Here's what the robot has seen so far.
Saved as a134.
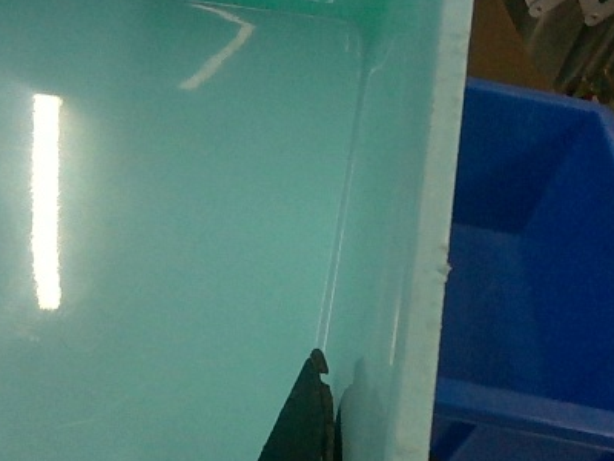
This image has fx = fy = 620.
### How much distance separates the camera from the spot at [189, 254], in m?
~0.17 metres

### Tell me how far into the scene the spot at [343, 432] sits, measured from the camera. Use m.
~0.09 metres

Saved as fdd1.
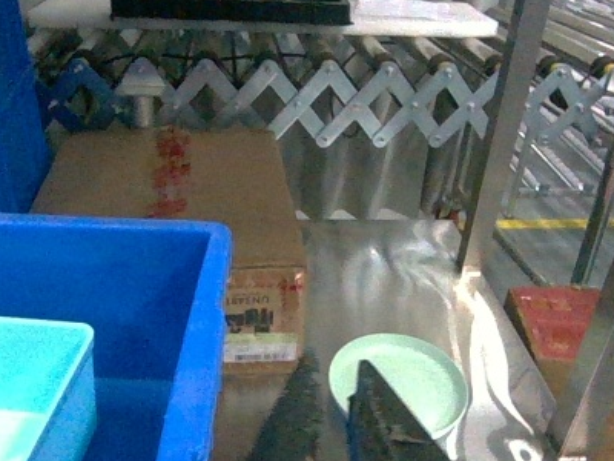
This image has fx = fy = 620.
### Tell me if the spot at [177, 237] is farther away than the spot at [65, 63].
no

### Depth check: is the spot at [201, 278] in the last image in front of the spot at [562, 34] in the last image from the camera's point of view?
yes

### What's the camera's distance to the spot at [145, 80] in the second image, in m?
~1.08 metres

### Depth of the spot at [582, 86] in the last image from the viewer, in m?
~1.21 metres

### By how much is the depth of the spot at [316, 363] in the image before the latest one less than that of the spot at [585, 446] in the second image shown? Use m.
0.66 metres

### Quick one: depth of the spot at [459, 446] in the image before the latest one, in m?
~0.39 metres

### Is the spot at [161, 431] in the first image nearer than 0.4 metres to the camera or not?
yes

